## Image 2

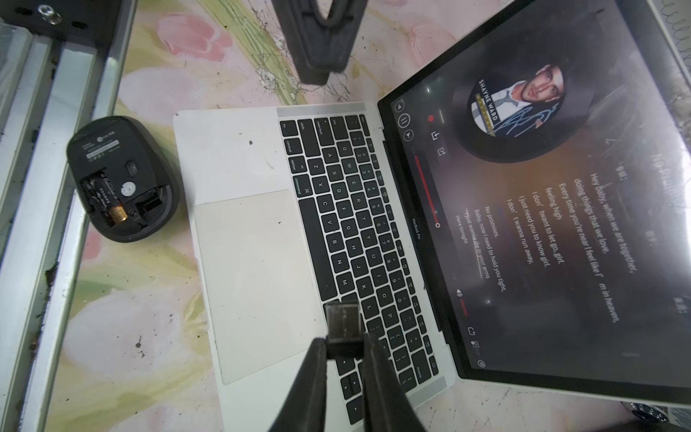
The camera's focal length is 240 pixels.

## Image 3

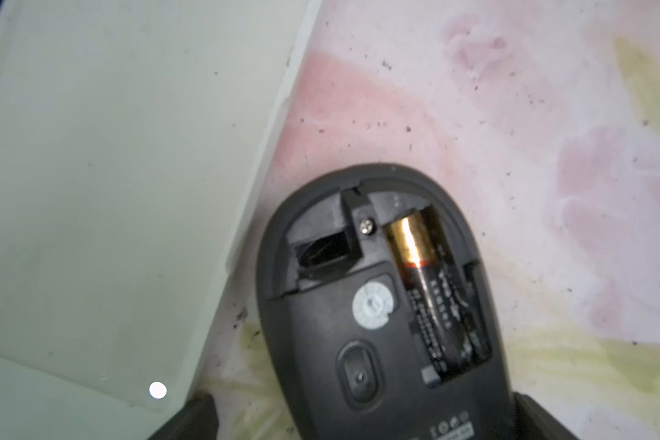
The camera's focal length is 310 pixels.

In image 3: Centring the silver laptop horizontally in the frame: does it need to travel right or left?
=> right
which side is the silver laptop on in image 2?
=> right
